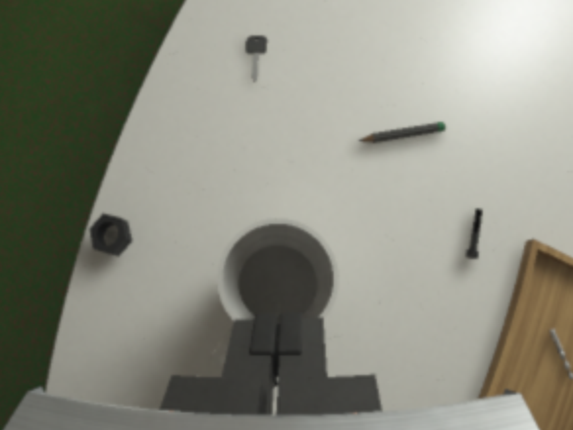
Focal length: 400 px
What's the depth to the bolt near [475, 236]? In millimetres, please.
Around 328 millimetres.
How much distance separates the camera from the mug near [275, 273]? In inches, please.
Around 12.7 inches.
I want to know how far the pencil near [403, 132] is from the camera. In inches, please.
Around 13.7 inches.
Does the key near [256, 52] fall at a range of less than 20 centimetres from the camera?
No.
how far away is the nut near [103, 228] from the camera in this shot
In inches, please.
Around 12.7 inches.
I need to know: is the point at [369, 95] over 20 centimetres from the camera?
Yes.
